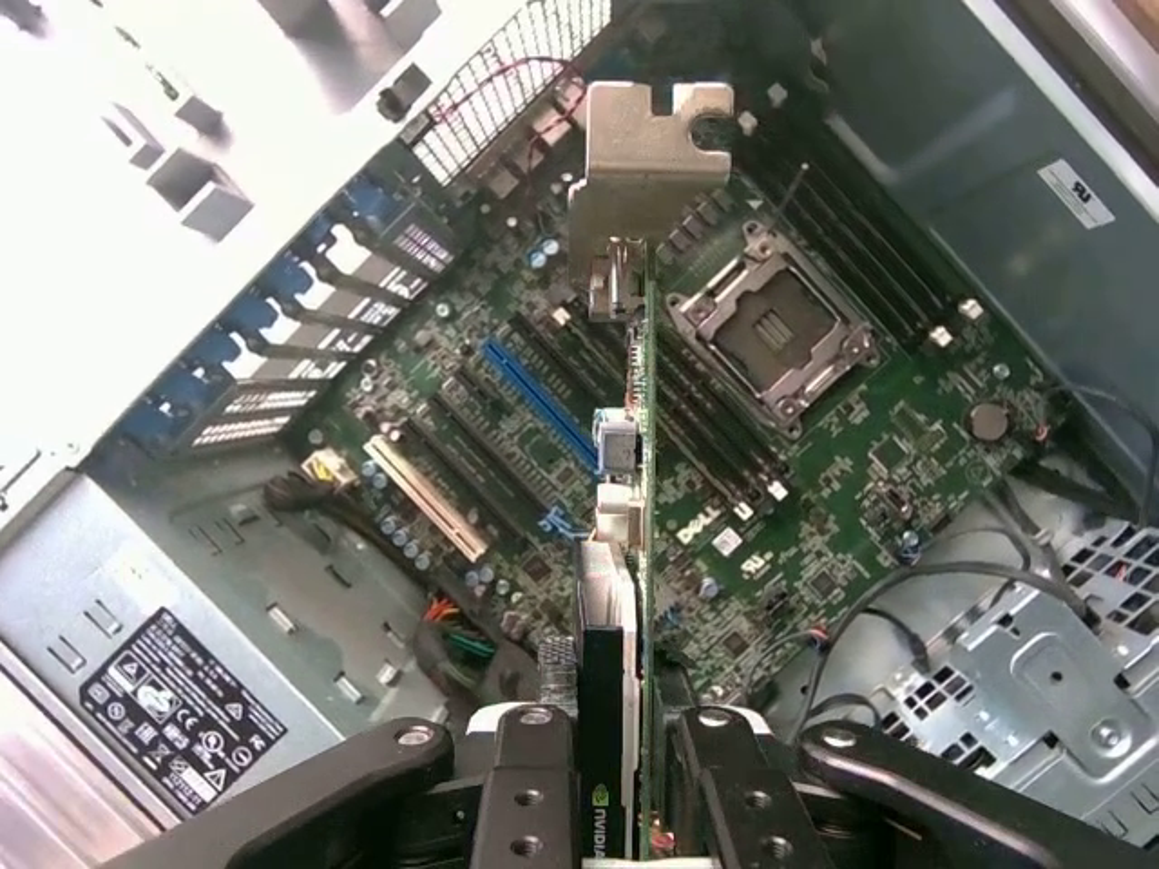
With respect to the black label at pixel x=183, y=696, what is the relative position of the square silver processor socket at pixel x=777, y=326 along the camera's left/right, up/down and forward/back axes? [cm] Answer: right by 24.9, up by 15.3 and forward by 12.1
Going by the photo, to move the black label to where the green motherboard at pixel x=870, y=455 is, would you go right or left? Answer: right
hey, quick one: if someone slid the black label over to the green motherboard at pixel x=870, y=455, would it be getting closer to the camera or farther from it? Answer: farther
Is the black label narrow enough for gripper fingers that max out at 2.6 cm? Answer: nope
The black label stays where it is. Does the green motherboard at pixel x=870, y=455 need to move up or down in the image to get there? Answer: down
